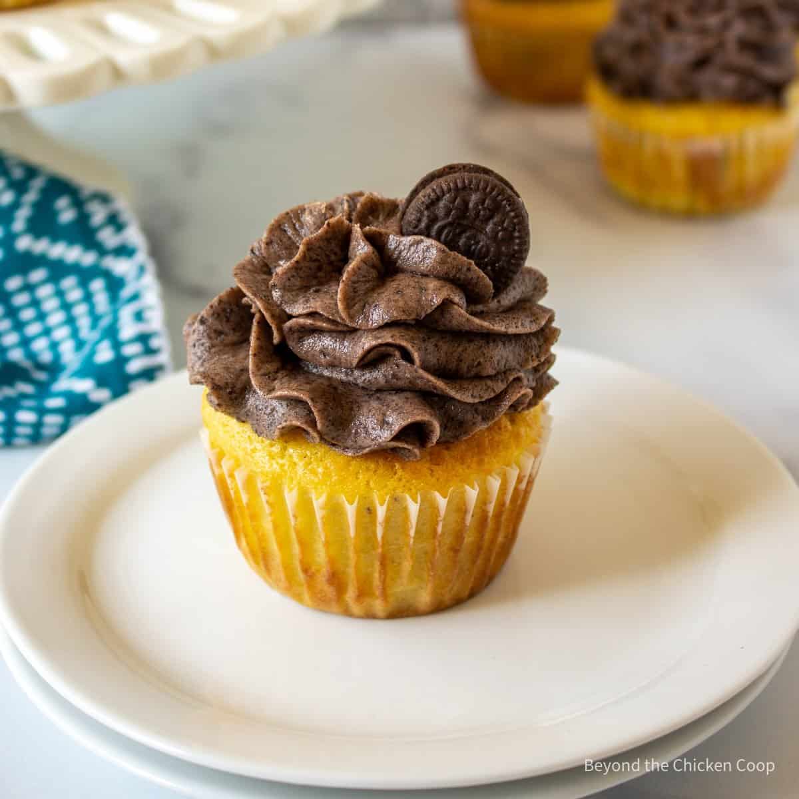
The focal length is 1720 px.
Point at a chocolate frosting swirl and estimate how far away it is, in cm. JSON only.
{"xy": [369, 333], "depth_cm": 32.6}
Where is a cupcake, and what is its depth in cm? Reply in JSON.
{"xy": [379, 394], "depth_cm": 32.7}
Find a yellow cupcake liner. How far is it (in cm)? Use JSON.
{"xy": [376, 536], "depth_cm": 33.8}
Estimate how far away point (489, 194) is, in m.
0.328
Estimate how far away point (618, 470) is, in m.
0.382
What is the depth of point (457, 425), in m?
0.328
